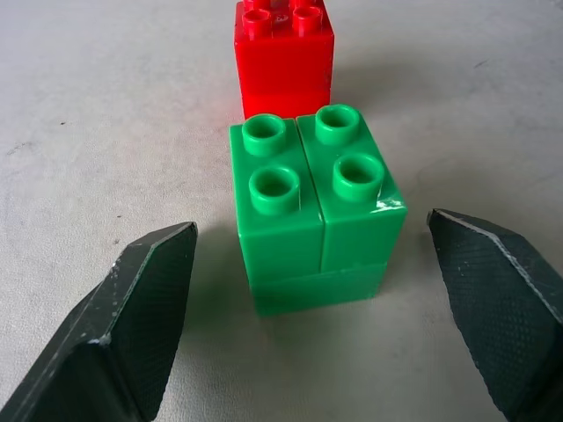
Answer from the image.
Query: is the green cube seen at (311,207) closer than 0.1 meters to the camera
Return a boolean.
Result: true
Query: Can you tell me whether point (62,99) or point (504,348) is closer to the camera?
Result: point (504,348)
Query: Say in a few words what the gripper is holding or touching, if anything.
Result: Nothing
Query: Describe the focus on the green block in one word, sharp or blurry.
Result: Sharp
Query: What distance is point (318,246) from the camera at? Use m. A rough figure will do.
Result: 0.07 meters
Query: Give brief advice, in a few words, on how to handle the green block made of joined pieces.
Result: Squeeze opposite sides, keeping pieces together
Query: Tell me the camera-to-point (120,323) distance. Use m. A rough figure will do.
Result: 0.06 meters
